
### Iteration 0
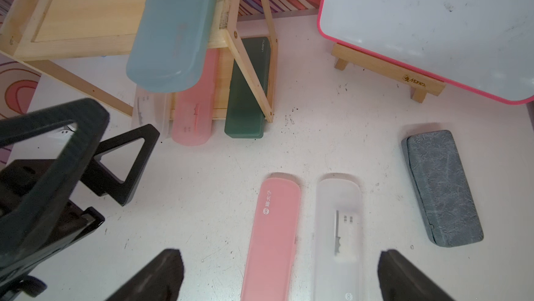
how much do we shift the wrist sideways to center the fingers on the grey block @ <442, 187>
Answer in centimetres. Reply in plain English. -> To line the gripper up with the grey block @ <442, 187>, it needs to move 24.2 centimetres to the right.

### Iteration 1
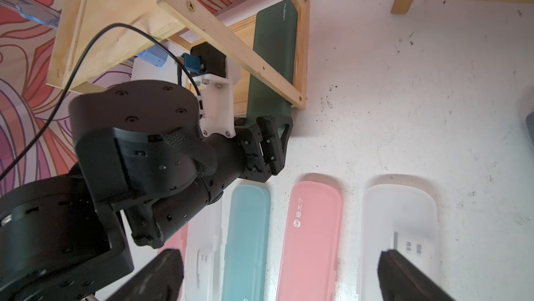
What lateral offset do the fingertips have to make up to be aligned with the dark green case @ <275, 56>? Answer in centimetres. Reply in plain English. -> The TCP must translate sideways to align with the dark green case @ <275, 56>, by 1.6 centimetres to the left.
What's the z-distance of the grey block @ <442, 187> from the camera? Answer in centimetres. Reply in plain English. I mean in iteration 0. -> Measured from the camera, the grey block @ <442, 187> is 31.4 centimetres away.
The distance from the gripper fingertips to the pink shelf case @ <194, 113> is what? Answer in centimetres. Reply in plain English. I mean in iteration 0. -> Measured at the fingertips, my distance to the pink shelf case @ <194, 113> is 37.4 centimetres.
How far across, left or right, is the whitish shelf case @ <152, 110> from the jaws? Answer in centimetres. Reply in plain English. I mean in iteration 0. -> The lateral shift required before the jaws line up with the whitish shelf case @ <152, 110> is 27.7 centimetres to the left.
